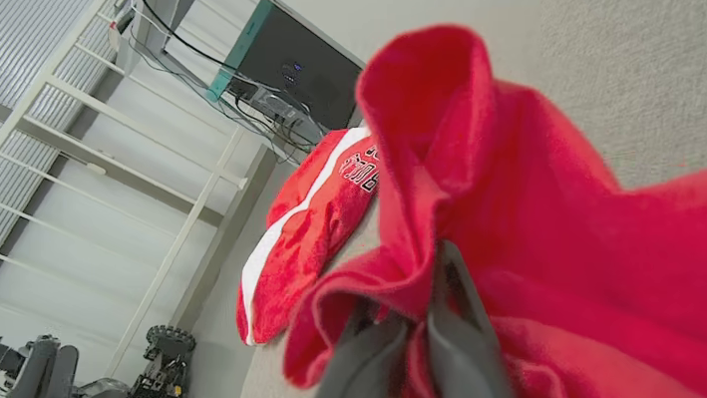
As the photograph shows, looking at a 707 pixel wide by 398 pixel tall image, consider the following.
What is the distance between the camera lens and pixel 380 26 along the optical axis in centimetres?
93.6

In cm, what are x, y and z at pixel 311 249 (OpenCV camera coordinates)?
(-3.5, 4.4, 43.6)

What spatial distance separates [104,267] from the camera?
2.46 metres

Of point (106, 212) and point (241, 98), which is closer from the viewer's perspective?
point (241, 98)

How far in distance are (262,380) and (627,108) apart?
0.37 metres

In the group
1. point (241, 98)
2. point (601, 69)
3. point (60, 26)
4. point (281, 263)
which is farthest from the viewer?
point (60, 26)

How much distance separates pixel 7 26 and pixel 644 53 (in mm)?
2705

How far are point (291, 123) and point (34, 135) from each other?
137.2cm

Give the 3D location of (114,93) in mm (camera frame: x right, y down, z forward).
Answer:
(-1119, -499, 2427)

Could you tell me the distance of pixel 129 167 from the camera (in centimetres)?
251.7

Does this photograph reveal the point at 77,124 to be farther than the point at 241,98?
Yes

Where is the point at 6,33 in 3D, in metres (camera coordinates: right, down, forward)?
(-1.514, -0.727, 2.263)

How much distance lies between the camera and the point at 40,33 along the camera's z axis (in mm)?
2320

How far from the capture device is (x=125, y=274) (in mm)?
2501

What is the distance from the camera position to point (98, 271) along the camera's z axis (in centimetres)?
245.0

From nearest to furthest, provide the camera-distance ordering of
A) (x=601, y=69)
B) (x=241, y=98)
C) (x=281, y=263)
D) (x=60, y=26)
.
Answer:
(x=601, y=69) < (x=281, y=263) < (x=241, y=98) < (x=60, y=26)

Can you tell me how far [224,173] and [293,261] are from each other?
2171 mm

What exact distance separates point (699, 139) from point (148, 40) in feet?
4.65

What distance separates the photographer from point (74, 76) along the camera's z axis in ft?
7.75

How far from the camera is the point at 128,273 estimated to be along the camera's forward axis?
250.5 cm

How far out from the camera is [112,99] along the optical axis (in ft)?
8.01

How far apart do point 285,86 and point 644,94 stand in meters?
1.38

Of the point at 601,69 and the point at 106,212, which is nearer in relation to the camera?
the point at 601,69
